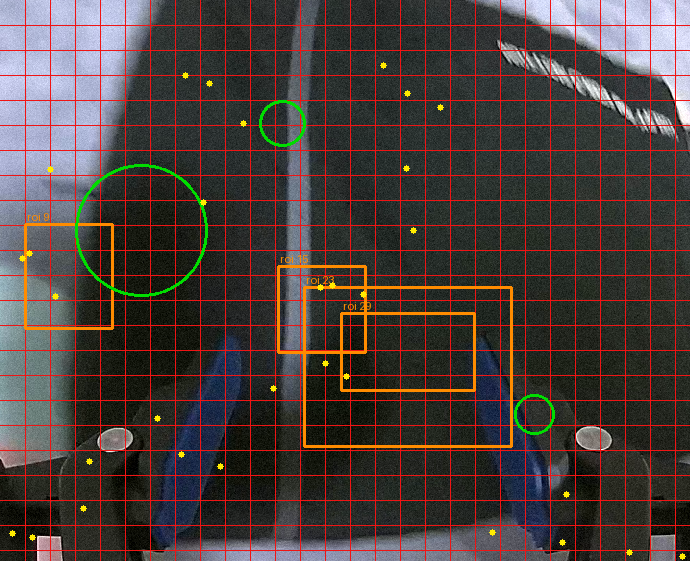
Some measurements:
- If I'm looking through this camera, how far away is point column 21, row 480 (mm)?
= 69
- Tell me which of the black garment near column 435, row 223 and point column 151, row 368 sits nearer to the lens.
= point column 151, row 368
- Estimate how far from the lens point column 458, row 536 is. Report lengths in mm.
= 232
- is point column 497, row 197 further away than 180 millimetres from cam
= yes
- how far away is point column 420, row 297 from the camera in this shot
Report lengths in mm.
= 201
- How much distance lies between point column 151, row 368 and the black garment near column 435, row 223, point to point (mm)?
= 128
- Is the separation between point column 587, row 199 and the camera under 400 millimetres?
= yes
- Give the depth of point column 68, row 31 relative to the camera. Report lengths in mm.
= 224
